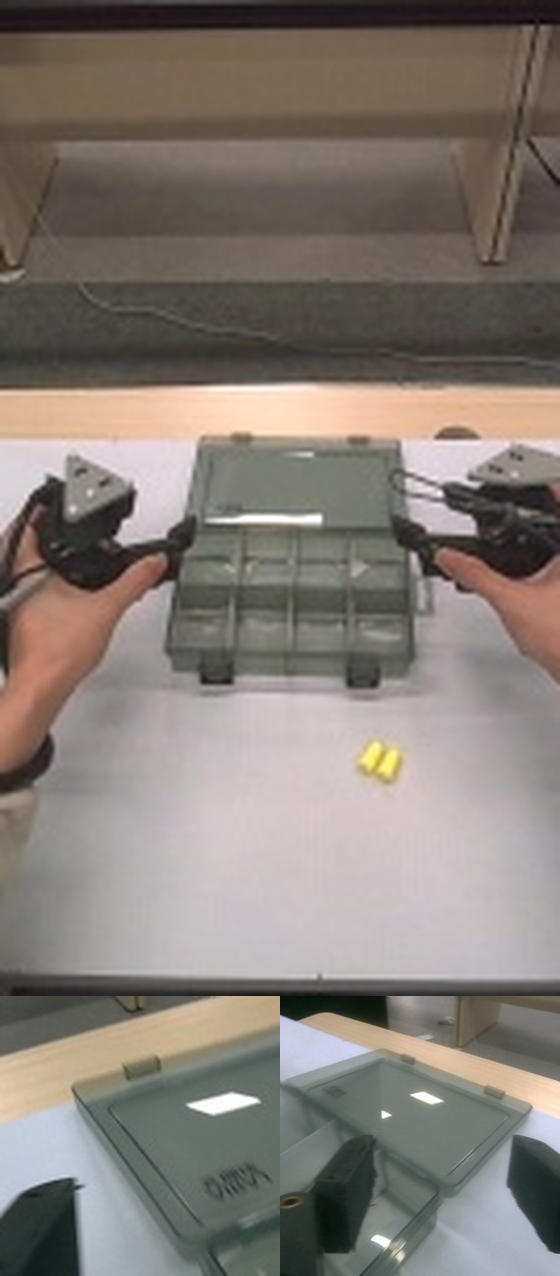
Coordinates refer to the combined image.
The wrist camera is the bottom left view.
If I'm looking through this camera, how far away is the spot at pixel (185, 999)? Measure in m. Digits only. 1.772
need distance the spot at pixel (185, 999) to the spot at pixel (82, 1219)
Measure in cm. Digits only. 163.5
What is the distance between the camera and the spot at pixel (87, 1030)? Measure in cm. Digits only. 169.3
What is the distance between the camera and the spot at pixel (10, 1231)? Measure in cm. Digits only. 8.4
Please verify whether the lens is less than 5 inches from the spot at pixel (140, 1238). Nope
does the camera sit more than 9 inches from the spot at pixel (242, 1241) Nope
